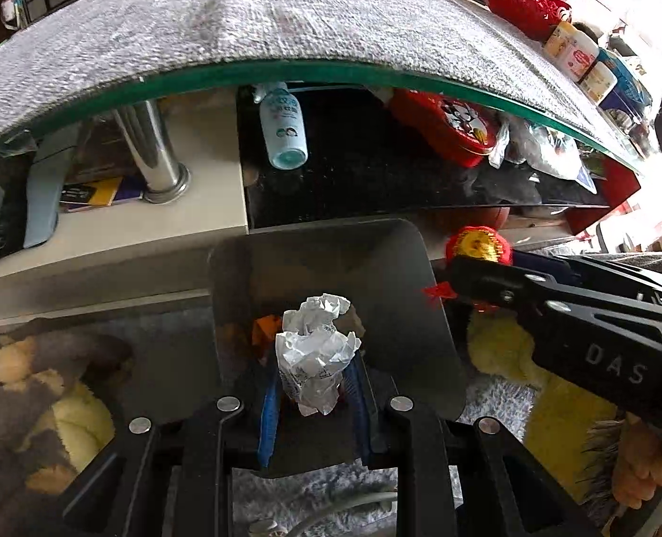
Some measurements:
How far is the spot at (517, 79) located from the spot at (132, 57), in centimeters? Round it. 25 centimeters
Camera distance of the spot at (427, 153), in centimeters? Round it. 35 centimeters
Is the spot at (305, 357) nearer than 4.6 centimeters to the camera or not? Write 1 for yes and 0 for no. 0
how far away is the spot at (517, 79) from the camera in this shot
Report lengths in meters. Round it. 0.16 meters
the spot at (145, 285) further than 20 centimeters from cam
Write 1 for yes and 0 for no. 1
